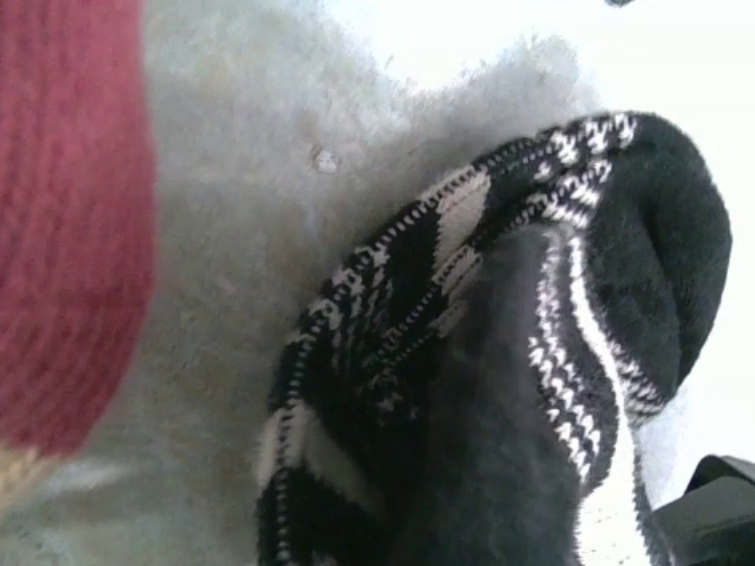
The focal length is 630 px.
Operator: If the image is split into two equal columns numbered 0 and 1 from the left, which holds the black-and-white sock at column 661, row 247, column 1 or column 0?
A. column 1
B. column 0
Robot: A
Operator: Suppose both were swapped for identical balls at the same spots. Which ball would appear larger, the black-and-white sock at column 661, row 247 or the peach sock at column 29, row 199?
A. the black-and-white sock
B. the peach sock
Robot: B
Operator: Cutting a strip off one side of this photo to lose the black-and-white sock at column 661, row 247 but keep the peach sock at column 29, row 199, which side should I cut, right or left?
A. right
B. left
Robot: A
